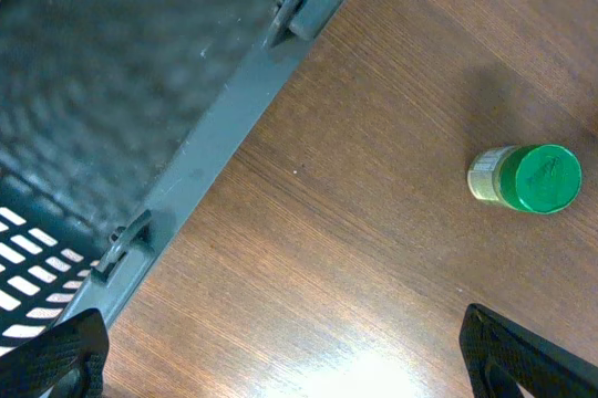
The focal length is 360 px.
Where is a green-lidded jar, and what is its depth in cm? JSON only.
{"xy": [523, 177], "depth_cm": 33.7}
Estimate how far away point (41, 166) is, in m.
0.36
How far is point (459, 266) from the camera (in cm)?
43.0
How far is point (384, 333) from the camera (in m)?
0.43
